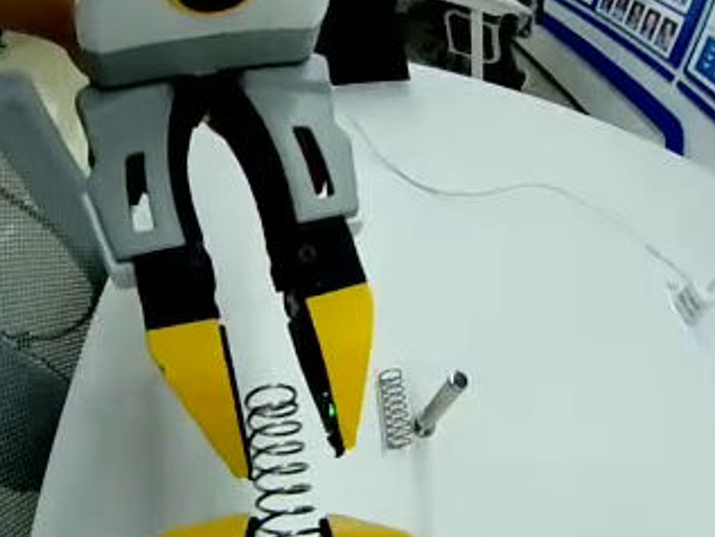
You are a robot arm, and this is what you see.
which is nearer, the thin metal pin seen at <443, 402> or pixel <501, 136> -> the thin metal pin seen at <443, 402>
What depth does the camera see pixel <515, 380> at in m? -> ~0.336 metres
Note to self: check how much farther pixel <10, 53> is from the camera than pixel <492, 490>. (Unit: m) -> ~1.976 metres
What distance separates pixel <646, 98> from the camera in m? -> ~2.572 metres
Length of the straight line joining the thin metal pin seen at <443, 402> and pixel <492, 490> in m? -> ~0.073 metres
